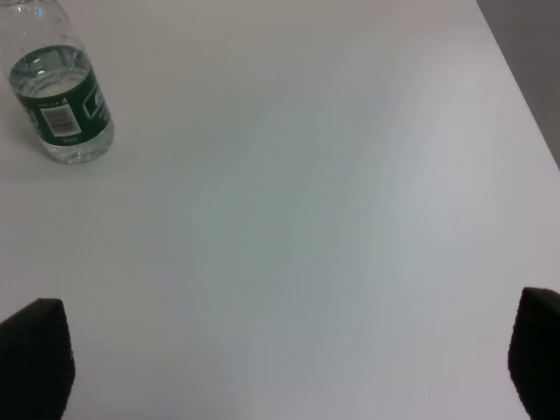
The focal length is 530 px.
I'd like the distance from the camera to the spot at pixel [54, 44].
364 millimeters
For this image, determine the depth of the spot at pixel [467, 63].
505 millimeters
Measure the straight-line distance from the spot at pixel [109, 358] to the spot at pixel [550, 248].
308 millimeters
